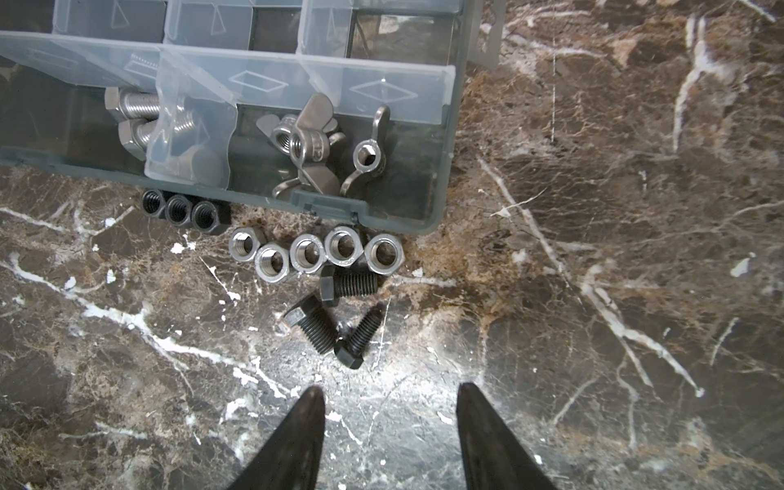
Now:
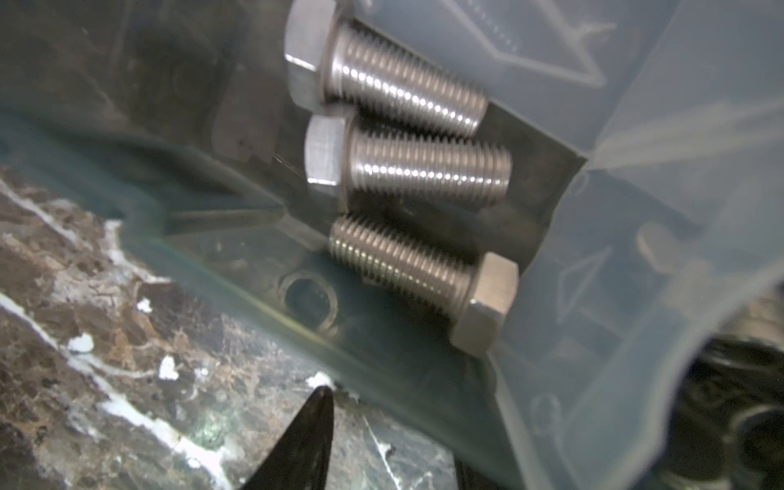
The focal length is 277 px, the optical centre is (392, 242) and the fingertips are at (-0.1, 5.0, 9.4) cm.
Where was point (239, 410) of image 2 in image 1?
[145, 283]
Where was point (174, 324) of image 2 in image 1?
[109, 251]
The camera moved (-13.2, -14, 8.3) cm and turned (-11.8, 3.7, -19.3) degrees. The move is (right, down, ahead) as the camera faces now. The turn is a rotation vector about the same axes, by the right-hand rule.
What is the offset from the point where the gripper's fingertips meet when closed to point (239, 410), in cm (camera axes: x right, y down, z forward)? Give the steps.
Same point in image 1: (145, 283)
Lens distortion: small
With the camera's turn undone = (145, 283) rotated by (11.8, -3.7, 19.3) degrees = (115, 133)
Parallax in y = 133 − 410 = -277 px
Pixels from centre = 133 − 242 = -109 px
Depth = (focal length × move down − pixels from centre × move ahead) ÷ parallax = (277 × (-14) − (-109) × 8.3) ÷ (-277) = (-3878 − (-904.7)) ÷ (-277) = -2973.3 ÷ (-277) = 10.7 cm
Right of the camera ≈ -5.9 cm
Down from the camera ≈ 6.1 cm
From the fingertips = (right, down, depth) − fingertips = (-5.9, 6.1, 10.7) − (-0.1, 5.0, 9.4) = (-5.8, 1.1, 1.3) cm
Between the fingers? no
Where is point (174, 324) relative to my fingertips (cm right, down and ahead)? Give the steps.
Same point in image 1: (109, 251)
Lens distortion: small
With the camera's turn undone = (109, 251) rotated by (11.8, -3.7, 19.3) degrees = (78, 82)
Parallax in y = 82 − 324 = -242 px
Pixels from centre = 82 − 242 = -160 px
Depth = (focal length × move down − pixels from centre × move ahead) ÷ parallax = (277 × (-14) − (-160) × 8.3) ÷ (-242) = (-3878 − (-1328)) ÷ (-242) = -2550 ÷ (-242) = 10.5 cm
Right of the camera ≈ -8.3 cm
Down from the camera ≈ 2.9 cm
From the fingertips = (right, down, depth) − fingertips = (-8.3, 2.9, 10.5) − (-0.1, 5.0, 9.4) = (-8.2, -2.1, 1.1) cm
Between the fingers? no
